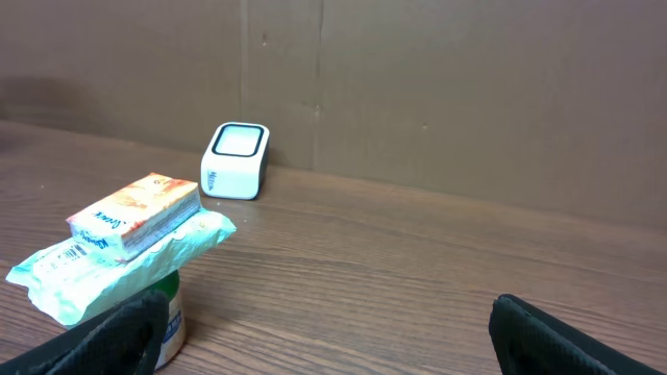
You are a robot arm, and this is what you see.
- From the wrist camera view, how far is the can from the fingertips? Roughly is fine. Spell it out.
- nine inches
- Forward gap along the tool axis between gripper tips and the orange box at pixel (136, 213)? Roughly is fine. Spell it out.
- five inches
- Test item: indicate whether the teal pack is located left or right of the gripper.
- left
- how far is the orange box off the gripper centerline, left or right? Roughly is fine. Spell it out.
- left five inches
